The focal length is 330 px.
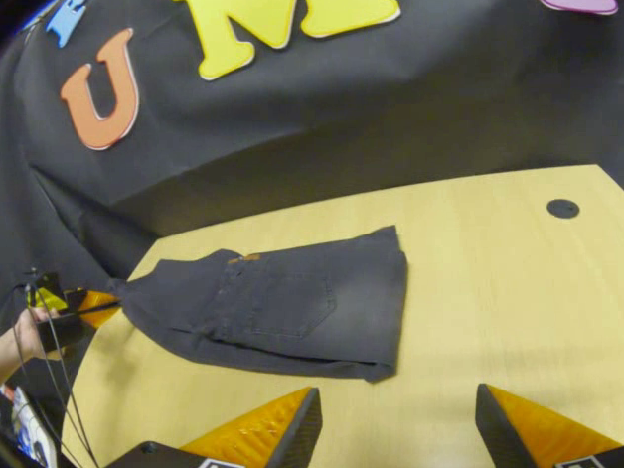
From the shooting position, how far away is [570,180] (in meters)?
0.418

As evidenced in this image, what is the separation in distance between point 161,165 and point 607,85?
2.999ft

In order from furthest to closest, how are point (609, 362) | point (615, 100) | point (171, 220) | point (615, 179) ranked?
point (171, 220) > point (615, 179) > point (615, 100) > point (609, 362)

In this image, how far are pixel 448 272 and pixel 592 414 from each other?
0.267 metres

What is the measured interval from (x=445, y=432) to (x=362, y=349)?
13.3 cm

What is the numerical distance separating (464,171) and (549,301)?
335 mm

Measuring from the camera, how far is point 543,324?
10.16 inches

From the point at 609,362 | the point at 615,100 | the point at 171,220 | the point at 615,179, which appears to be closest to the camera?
the point at 609,362

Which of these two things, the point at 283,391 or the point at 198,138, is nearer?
the point at 283,391

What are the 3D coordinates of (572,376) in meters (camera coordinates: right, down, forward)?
(0.236, 0.151, 0.195)

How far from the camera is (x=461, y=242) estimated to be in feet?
1.361

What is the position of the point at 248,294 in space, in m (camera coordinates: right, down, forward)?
(-0.092, 0.094, 0.440)

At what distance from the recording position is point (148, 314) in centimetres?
55.3

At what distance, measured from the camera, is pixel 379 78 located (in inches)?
17.52

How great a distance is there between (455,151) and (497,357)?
1.319ft

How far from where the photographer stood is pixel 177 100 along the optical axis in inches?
22.38

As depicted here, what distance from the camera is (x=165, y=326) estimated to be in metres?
0.503

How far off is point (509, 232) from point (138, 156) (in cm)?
80.6

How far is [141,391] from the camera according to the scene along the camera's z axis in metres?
0.420

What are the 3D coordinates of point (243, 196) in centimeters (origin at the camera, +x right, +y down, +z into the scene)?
(-15.6, -9.6, 70.7)

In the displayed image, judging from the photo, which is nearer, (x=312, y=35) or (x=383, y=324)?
(x=383, y=324)

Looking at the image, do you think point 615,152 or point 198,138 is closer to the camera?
point 615,152

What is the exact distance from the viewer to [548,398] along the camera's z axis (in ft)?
0.630
